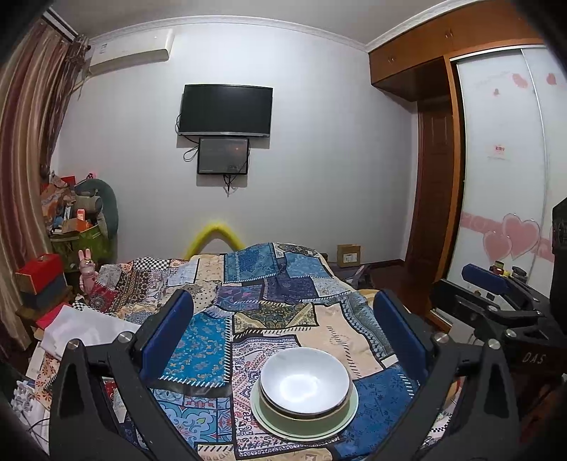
**Question:** What's the camera's distance to the spot at pixel column 268, row 247 (m)? Tell me briefly.
**Answer:** 1.08 metres from the camera.

**Question:** So which is further, the spot at pixel column 125, row 214 or the spot at pixel column 292, row 415? Tell me briefly.
**Answer:** The spot at pixel column 125, row 214, I'd say.

**Question:** Please determine how far apart the spot at pixel column 268, row 247 and the spot at pixel column 360, row 137 are. I need it in m. Answer in a sentence.
**Answer:** My estimate is 1.54 metres.

**Question:** Looking at this photo, what's the depth of the spot at pixel column 111, row 233 (m)? Answer in a sentence.
**Answer:** The camera is 1.34 metres from the spot at pixel column 111, row 233.

**Question:** how far away is the spot at pixel column 360, row 137 from the camera in this shot
I need it in m. Answer in a sentence.
**Answer:** That's 1.92 metres.

**Question:** Estimate depth: the spot at pixel column 181, row 316. I need it in m. Answer in a sentence.
**Answer:** It's about 0.10 metres away.

**Question:** Can you tell how far the spot at pixel column 334, row 163 is from the camera (m)? Tell me briefly.
**Answer:** 1.91 metres from the camera.

**Question:** What's the spatial distance between the spot at pixel column 111, row 233 and the spot at pixel column 125, row 214 (m)? Tell me briefly.
**Answer:** Approximately 0.22 metres.

